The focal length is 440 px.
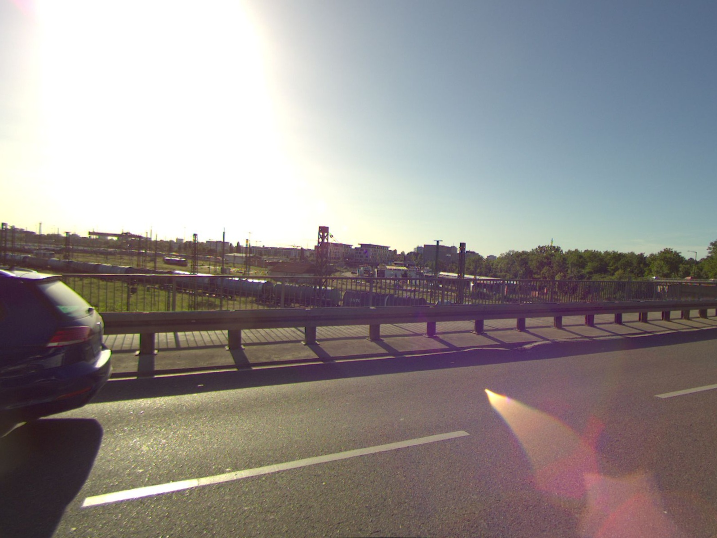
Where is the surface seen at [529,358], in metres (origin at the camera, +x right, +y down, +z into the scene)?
(2.94, 1.47, 7.39)

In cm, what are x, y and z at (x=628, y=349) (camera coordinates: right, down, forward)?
(523, 149, 820)

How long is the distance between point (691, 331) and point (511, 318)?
15.4ft

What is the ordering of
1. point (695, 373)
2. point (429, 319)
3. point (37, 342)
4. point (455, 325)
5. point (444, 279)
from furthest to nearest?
point (444, 279) → point (455, 325) → point (429, 319) → point (695, 373) → point (37, 342)

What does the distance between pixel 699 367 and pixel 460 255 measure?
2962 centimetres

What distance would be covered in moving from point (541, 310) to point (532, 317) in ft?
4.93

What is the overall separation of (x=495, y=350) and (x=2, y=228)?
55.2 metres

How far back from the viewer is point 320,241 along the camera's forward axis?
2192cm

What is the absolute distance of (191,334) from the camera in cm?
433

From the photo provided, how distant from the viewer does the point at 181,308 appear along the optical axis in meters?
4.26

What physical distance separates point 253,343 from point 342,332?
1.80m

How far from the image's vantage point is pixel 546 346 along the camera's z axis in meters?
8.65

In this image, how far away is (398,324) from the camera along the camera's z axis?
390 inches

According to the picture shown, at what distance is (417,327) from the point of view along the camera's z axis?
9.59 meters

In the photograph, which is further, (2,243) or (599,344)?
(2,243)

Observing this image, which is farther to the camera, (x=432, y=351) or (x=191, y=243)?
(x=191, y=243)

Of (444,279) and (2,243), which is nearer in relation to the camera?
(444,279)

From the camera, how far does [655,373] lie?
635 cm

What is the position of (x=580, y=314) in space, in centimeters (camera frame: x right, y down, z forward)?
(660, 131, 1265)

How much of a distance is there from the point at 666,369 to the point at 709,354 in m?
2.09

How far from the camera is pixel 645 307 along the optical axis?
49.6 ft

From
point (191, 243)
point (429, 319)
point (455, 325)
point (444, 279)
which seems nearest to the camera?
point (429, 319)

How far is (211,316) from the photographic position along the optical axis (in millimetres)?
7333
